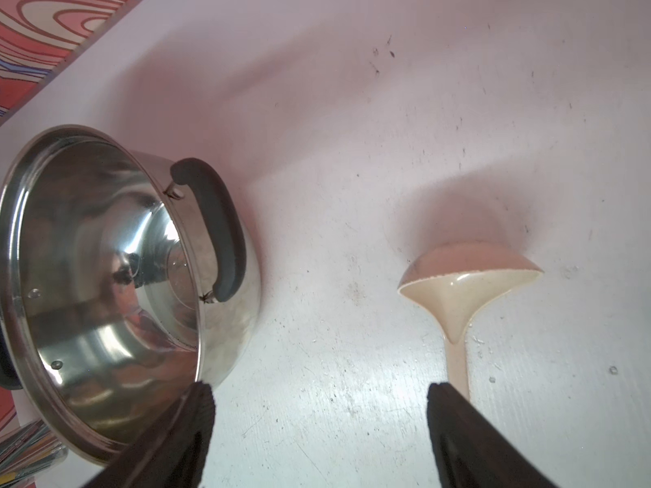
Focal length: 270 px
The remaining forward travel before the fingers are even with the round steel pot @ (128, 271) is 23.7 cm.
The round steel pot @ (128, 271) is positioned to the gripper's left.
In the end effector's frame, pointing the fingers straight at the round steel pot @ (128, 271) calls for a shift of 25.7 cm left and 10.1 cm down.
